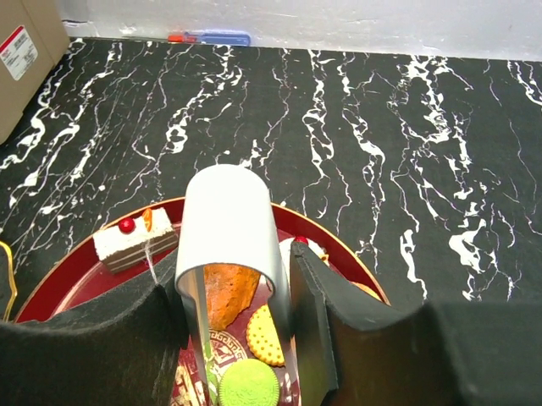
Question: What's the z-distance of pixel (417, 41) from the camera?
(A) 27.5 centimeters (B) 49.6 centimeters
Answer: B

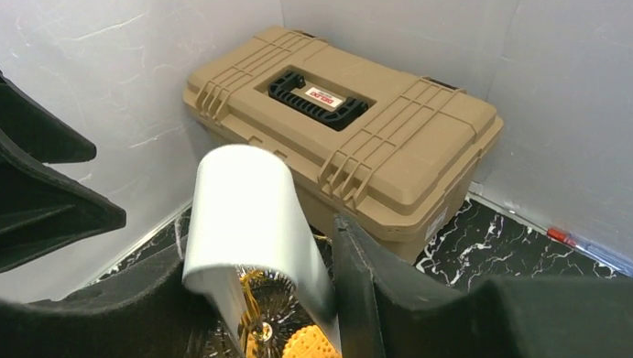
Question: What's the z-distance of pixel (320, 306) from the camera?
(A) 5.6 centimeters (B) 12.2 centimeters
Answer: B

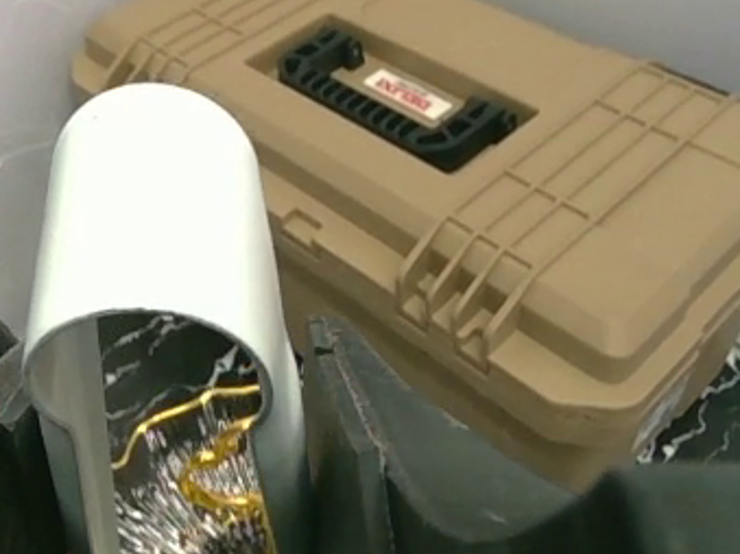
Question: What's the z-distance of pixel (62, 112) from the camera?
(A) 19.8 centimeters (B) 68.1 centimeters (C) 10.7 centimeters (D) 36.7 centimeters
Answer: B

